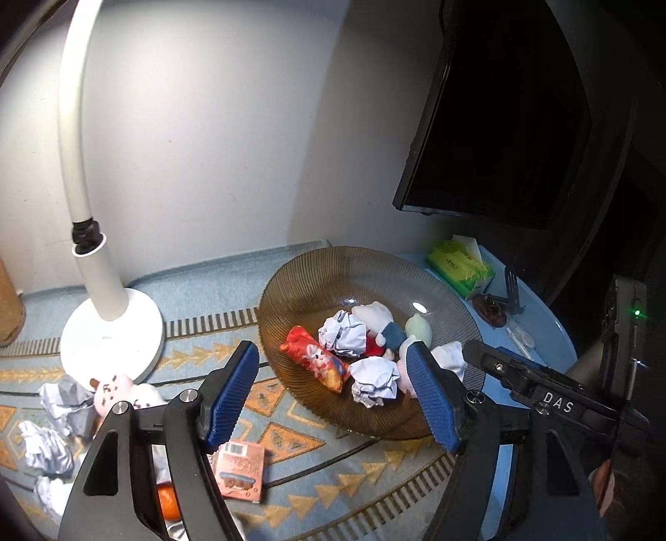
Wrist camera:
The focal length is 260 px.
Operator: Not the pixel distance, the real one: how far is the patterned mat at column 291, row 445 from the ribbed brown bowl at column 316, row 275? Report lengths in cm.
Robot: 21.7 centimeters.
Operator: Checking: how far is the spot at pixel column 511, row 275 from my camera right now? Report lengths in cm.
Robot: 43.1 centimeters.
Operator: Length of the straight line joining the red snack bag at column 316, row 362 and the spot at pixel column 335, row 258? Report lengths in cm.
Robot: 15.8 centimeters.
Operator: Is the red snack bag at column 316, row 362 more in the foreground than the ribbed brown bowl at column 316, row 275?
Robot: Yes.
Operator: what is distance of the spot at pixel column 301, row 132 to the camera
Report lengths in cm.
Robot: 28.4 centimeters.
